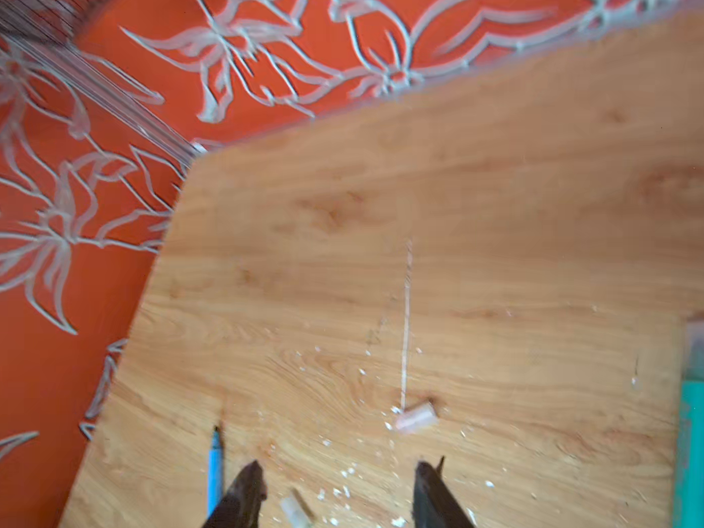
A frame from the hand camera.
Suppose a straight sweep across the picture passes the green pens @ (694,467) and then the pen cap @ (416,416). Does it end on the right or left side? left
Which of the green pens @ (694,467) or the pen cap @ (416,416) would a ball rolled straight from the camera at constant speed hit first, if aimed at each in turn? the green pens
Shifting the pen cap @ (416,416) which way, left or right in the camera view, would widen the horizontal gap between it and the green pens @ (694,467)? left
